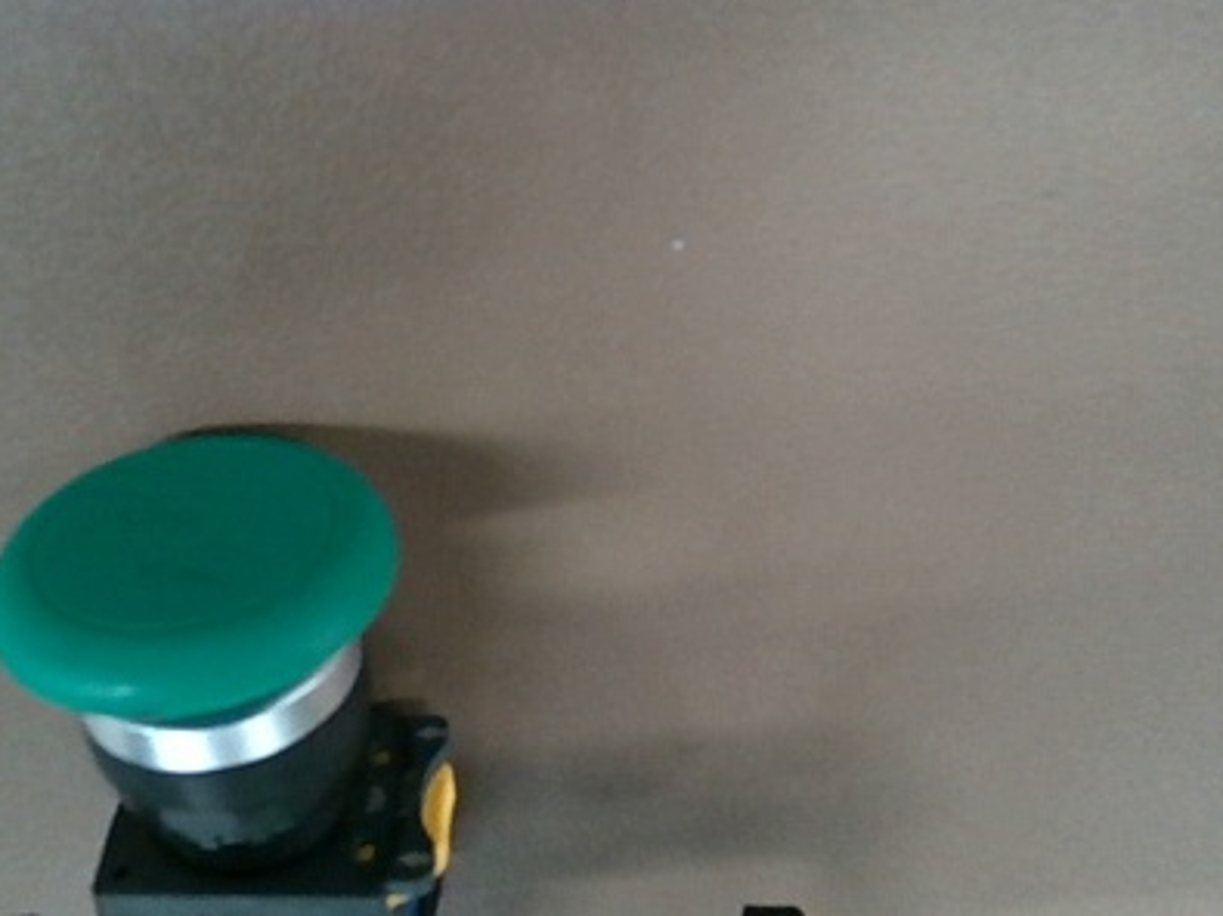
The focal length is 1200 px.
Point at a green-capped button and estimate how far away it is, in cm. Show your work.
Position in the image: (199, 567)
Edges: (6, 664), (377, 493)
Span in the image = √((377 − 6)² + (664 − 493)²) = 409 px
Real span ≈ 3.8 cm
Distance = focal length × real span / span in the image = 1200 × 3.8 / 409 = 11.1 cm
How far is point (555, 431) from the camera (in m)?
0.125
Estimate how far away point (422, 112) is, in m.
0.108
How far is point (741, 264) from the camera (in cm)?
11.4
